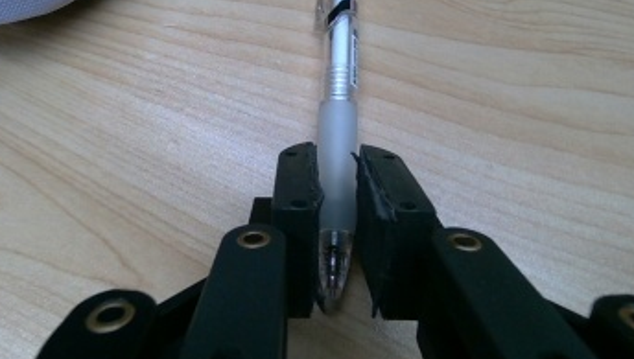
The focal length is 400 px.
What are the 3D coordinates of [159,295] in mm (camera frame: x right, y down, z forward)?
(-40, 29, 101)

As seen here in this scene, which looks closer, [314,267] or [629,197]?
[314,267]

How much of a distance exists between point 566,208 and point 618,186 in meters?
0.02

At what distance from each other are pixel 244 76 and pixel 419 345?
0.10 m

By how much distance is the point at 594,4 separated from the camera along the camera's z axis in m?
0.16

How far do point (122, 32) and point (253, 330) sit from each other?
0.12m

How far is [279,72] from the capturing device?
13.3 cm

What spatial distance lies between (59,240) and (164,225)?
2.8 centimetres

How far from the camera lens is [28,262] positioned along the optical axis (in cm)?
10.2

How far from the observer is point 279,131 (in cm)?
12.3

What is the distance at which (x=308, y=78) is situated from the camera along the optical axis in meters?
0.13

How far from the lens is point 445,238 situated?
2.88 inches

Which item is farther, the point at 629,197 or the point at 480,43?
the point at 480,43

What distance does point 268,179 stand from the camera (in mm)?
117

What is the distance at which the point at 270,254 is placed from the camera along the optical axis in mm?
67

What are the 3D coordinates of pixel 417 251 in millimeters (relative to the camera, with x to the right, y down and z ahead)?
(19, 13, 76)

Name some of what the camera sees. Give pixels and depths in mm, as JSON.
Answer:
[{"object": "pen", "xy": [338, 83], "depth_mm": 110}]
